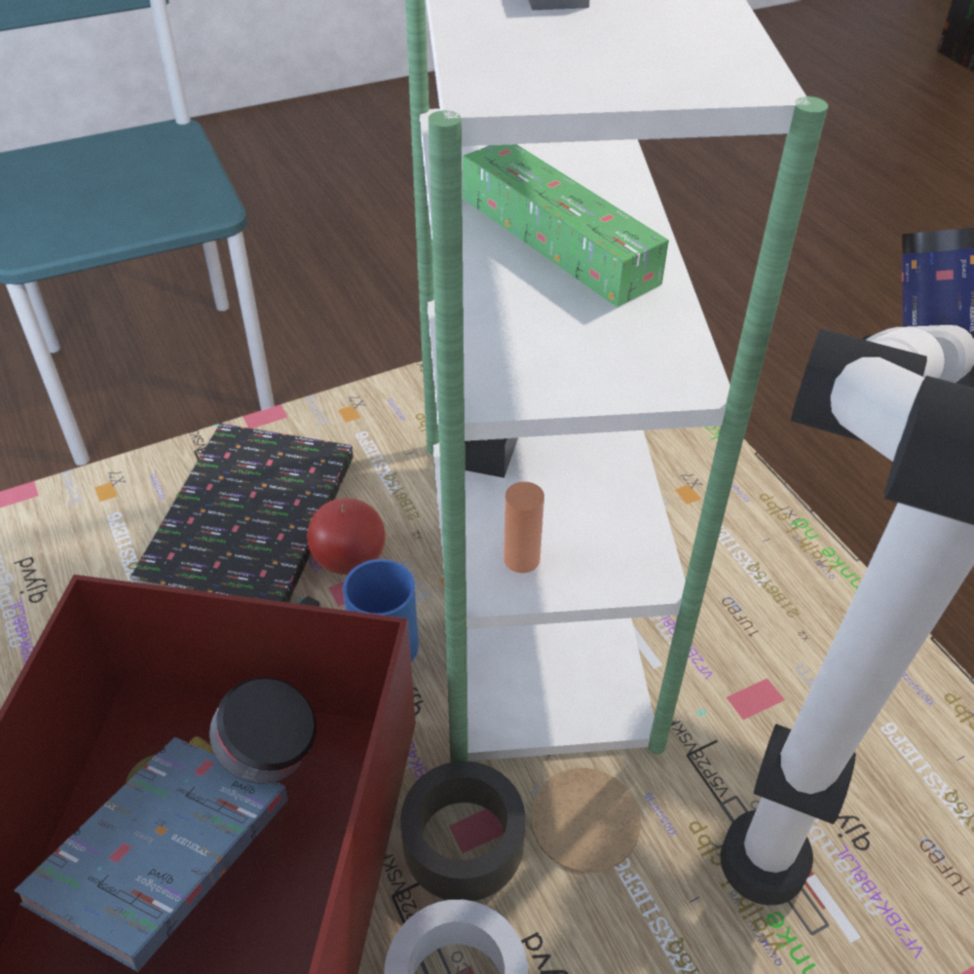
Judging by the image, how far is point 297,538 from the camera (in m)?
1.166

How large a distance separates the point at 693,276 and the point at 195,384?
1.192 m

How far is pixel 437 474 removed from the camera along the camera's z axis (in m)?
1.240

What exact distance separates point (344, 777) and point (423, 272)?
506mm

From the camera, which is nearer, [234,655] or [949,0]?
[234,655]

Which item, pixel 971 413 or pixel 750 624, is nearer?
pixel 971 413

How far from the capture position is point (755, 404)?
7.372ft

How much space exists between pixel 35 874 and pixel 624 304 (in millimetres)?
626

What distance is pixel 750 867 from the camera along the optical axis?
89.9 cm

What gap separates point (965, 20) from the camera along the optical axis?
10.751 ft

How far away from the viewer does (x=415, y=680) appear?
1065 millimetres

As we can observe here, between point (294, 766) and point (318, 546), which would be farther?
point (318, 546)

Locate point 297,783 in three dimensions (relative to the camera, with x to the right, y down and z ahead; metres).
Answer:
(-0.175, 0.274, 0.984)

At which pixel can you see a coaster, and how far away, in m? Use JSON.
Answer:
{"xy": [585, 820], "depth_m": 0.960}

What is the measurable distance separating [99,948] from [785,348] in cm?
196.3

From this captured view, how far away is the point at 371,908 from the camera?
2.952 ft

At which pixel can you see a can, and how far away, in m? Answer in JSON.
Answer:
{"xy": [263, 730], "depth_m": 0.886}

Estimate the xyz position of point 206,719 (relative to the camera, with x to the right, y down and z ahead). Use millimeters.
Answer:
(-271, 224, 1029)

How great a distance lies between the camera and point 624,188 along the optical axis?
34.83 inches
